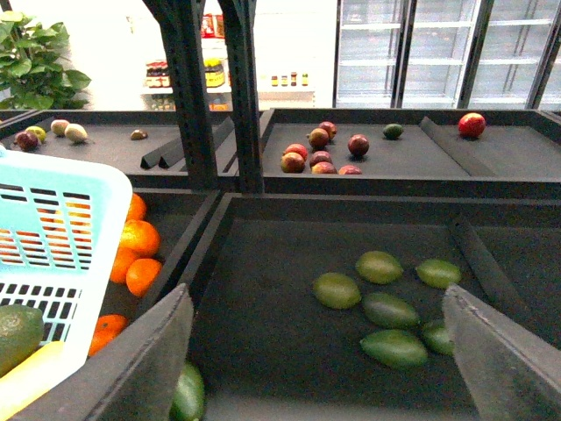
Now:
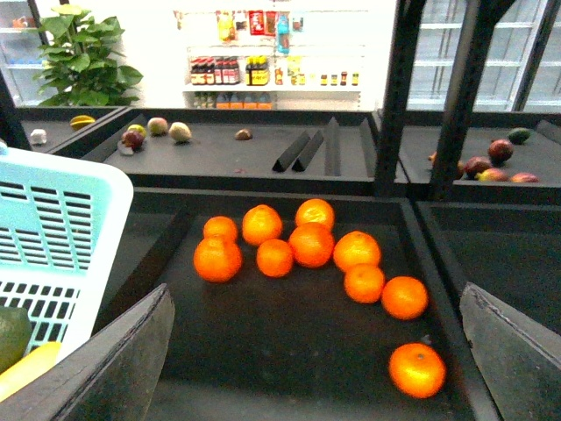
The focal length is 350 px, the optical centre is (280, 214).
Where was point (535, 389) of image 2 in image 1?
on the gripper
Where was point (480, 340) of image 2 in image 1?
on the gripper
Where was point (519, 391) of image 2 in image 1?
on the gripper
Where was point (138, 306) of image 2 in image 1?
on the gripper
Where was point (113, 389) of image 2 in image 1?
on the gripper
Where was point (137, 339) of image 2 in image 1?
on the gripper
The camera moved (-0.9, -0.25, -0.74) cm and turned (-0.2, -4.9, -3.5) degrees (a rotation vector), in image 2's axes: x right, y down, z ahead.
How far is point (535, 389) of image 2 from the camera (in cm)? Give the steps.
Match in image 1: it moves with the camera, so can't triangulate
Depth by eye ≈ 7.1 cm
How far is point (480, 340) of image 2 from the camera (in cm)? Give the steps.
Match in image 1: it moves with the camera, so can't triangulate
Depth by eye ≈ 8.7 cm
